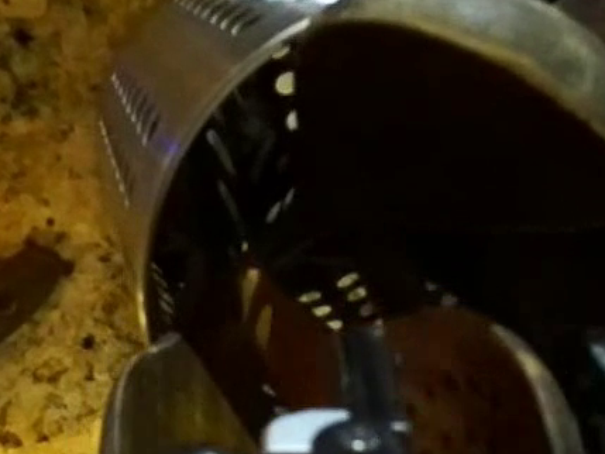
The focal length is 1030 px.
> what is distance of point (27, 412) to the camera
402 millimetres.
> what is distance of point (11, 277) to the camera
381 millimetres.
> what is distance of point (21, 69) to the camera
370 millimetres.
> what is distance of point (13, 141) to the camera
376 millimetres.
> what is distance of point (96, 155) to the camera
373 millimetres.
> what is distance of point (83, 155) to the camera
383 millimetres.
